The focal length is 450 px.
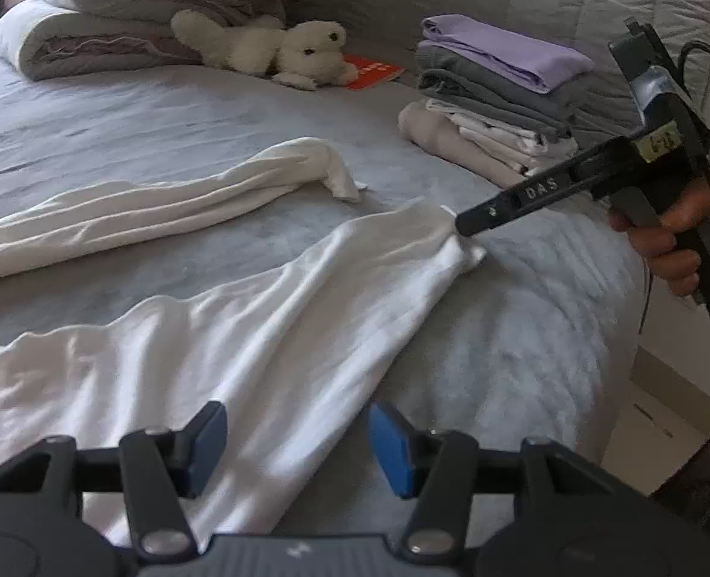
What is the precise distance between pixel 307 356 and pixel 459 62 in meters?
0.442

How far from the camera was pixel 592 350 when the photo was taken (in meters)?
0.276

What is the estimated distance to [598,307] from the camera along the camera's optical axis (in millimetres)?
329

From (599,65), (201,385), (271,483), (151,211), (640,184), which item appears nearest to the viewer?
(271,483)

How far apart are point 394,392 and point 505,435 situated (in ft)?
0.191

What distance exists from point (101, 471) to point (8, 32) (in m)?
1.065

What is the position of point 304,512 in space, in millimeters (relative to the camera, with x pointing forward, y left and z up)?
(151, 17, -82)

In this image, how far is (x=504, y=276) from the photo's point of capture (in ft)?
1.077

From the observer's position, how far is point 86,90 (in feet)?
1.804

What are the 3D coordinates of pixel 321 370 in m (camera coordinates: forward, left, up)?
(0.210, 0.015, -0.039)

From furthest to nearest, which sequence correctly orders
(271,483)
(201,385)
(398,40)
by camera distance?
1. (398,40)
2. (201,385)
3. (271,483)

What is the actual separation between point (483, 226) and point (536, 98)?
0.251m

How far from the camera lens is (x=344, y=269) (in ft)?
0.905

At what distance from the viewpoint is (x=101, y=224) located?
9.69 inches

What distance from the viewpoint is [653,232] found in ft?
0.787

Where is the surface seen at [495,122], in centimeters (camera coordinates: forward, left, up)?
(49.1, -16.9, 19.4)

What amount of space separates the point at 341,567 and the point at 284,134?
50.6 cm

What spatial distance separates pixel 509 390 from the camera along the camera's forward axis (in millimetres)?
228

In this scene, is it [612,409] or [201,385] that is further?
[612,409]

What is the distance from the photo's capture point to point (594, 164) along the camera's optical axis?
0.219 metres

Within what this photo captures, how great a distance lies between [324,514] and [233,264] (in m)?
0.163

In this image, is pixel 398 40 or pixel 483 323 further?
pixel 398 40
